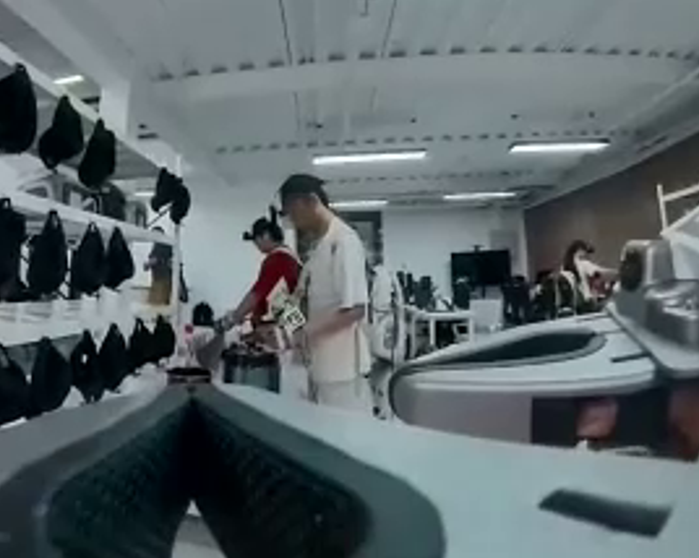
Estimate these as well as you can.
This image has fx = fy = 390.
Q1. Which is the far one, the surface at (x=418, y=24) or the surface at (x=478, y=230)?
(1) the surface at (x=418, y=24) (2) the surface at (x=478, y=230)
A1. (2)

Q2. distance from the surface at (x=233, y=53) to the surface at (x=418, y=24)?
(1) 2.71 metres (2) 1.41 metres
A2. (2)

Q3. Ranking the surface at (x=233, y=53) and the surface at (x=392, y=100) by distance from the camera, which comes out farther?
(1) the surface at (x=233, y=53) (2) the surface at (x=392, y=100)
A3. (2)

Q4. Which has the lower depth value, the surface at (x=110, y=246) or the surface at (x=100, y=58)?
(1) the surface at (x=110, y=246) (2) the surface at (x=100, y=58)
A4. (1)

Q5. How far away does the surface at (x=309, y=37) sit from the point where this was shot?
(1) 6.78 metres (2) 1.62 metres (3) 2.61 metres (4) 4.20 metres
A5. (3)

